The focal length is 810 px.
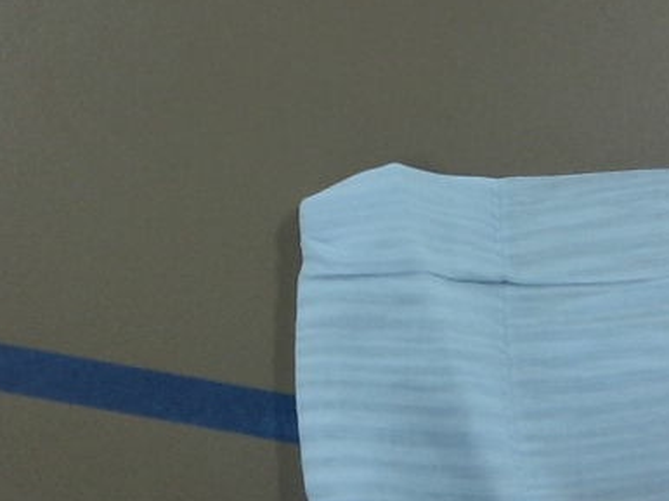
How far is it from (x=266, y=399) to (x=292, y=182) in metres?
0.051

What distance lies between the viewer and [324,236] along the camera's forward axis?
183mm

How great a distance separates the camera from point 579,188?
19.2 centimetres

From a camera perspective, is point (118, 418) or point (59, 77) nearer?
point (118, 418)

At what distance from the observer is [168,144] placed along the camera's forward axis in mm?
193

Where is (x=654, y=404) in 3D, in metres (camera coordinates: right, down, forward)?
(0.068, 0.033, 0.175)

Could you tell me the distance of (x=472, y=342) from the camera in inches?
6.96

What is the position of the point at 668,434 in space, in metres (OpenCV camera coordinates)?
(0.070, 0.038, 0.173)

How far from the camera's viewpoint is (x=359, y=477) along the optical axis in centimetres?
16.8

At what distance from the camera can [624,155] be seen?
0.197 m

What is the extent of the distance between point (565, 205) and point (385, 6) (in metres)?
0.069

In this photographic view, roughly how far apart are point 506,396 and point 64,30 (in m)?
0.139

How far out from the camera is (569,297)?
0.183m

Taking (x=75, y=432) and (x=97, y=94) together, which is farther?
(x=97, y=94)

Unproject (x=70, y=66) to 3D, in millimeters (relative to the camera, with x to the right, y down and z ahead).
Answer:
(-66, -46, 198)

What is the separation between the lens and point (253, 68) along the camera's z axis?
0.657 ft

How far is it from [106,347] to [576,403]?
102 mm

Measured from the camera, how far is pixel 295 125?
0.196 meters

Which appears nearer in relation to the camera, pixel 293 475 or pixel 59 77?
pixel 293 475

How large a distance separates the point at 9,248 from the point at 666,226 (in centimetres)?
15.2

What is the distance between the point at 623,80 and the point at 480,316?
0.075 meters
